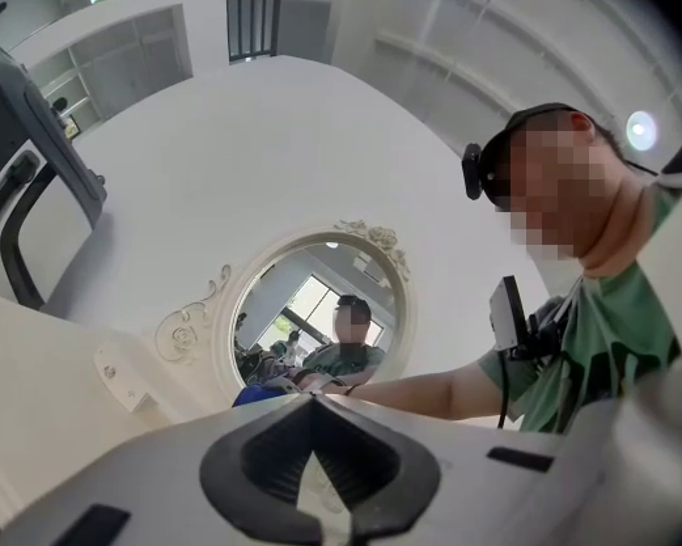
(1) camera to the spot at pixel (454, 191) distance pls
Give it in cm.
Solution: Roughly 108.3cm.
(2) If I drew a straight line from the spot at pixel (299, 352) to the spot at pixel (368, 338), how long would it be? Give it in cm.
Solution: The distance is about 21.6cm.
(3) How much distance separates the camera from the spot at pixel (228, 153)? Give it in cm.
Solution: Around 72.7cm.
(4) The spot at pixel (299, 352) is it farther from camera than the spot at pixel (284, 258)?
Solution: no
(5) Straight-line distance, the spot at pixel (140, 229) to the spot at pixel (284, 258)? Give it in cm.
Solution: I get 53.8cm.
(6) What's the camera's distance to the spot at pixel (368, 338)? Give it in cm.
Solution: Depth: 58.8cm.
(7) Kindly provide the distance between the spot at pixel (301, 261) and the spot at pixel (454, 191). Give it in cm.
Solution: 101.7cm
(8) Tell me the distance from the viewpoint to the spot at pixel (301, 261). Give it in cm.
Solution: It's about 63.0cm away.
